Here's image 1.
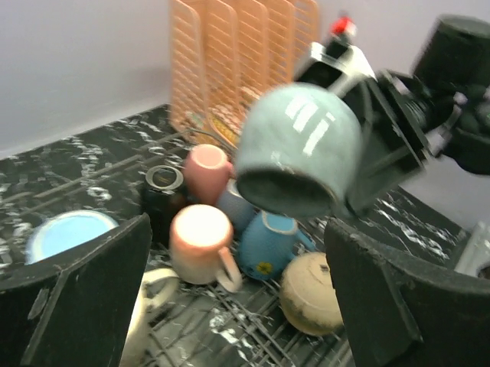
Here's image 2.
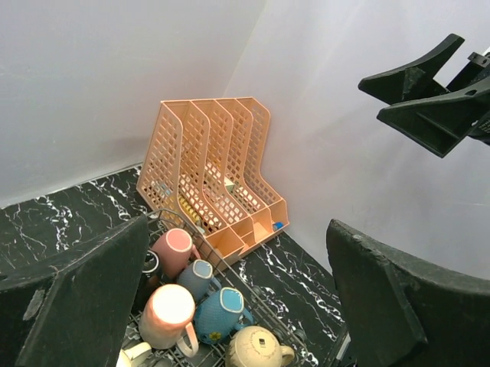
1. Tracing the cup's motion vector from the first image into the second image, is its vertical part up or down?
Down.
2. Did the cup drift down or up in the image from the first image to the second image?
Down.
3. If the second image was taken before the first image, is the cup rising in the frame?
Yes.
